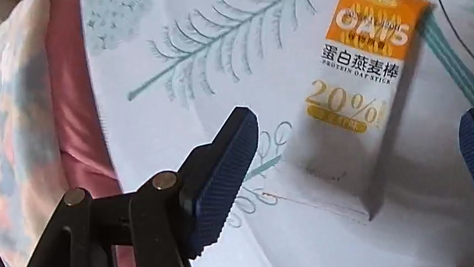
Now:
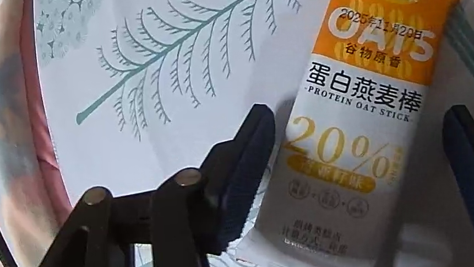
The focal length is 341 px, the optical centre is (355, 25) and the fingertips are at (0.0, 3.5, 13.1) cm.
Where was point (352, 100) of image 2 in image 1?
[351, 69]
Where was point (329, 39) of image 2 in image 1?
[336, 30]
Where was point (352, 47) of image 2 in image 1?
[352, 35]
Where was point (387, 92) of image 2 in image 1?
[375, 65]
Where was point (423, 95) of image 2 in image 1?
[400, 66]
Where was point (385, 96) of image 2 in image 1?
[374, 67]
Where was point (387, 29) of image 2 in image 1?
[376, 24]
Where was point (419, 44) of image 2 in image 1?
[397, 33]
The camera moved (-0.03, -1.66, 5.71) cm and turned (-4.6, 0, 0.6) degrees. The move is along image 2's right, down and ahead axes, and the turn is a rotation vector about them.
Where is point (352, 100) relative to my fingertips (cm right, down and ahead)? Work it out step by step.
Same point in image 1: (351, 69)
Lens distortion: small
Corrected for the turn = (351, 69) rotated by (4.6, 0, -0.6) degrees = (351, 41)
Parallax in y = 41 - 100 = -59 px
Pixels from centre = 41 - 25 = 16 px
Depth = (focal length * move down - pixels from centre * move ahead) / parallax = (341 * (-1.66) - 16 * 5.71) / (-59) = (-566.06 - 91.36) / (-59) = -657.42 / (-59) = 11.1 cm
Right of the camera = (x - centre x) * depth / focal length = (352 - 355) * 11.1 / 341 = -0.1 cm
Down from the camera = (y - centre y) * depth / focal length = (100 - 25) * 11.1 / 341 = 2.4 cm
From the fingertips = (right, down, depth) - fingertips = (-0.1, 2.4, 11.1) - (0.0, 3.5, 13.1) = (-0.1, -1.1, -2.0) cm
Between the fingers? maybe
